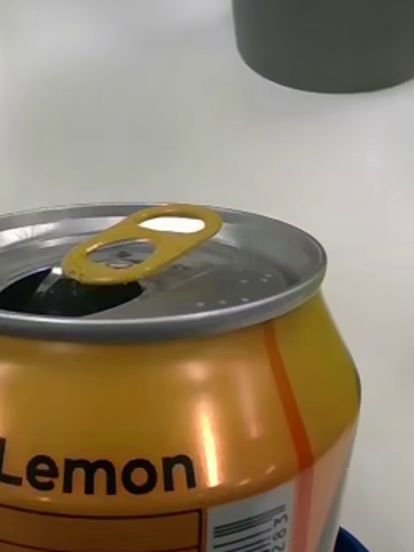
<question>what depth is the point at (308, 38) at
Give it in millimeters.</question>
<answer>445 millimeters.</answer>
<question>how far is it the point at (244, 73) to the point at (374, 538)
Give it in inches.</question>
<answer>14.0 inches.</answer>
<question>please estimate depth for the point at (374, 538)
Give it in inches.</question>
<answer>10.3 inches.</answer>
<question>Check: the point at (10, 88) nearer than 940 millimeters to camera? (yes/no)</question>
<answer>Yes.</answer>
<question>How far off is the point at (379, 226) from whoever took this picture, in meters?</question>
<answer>0.383 meters.</answer>
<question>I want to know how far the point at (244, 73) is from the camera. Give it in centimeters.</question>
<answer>49.8 centimeters.</answer>
